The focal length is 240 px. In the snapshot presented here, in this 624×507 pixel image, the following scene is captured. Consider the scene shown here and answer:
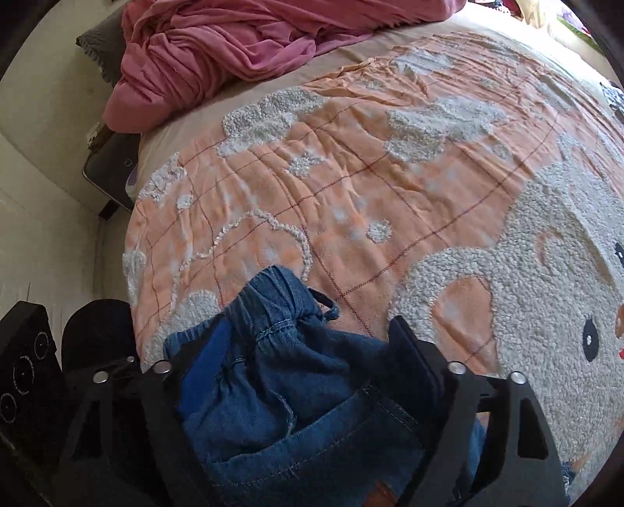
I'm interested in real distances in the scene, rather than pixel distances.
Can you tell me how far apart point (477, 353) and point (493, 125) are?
0.219 m

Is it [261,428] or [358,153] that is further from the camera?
[358,153]

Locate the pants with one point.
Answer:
[288, 390]

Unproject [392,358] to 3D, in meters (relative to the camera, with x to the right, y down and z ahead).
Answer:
(0.035, 0.043, 0.091)

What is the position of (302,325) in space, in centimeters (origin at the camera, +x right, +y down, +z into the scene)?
(-0.3, 3.0, 10.1)

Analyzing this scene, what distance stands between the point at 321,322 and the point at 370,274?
0.056 metres

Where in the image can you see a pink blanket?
[241, 51]

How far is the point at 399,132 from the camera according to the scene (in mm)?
185

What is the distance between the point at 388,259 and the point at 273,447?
0.411 feet

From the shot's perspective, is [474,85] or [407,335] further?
[474,85]

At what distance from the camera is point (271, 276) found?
0.374 ft

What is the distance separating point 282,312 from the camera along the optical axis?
102mm

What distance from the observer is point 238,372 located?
0.096m

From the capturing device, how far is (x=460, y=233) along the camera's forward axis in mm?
140

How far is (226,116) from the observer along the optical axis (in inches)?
9.80

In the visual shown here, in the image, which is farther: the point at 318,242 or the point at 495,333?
the point at 318,242

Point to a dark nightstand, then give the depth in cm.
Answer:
(113, 172), 83.4 cm

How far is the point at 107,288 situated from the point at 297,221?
151.5 centimetres

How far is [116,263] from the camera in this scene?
1.108 meters

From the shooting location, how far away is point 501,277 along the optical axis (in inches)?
4.69
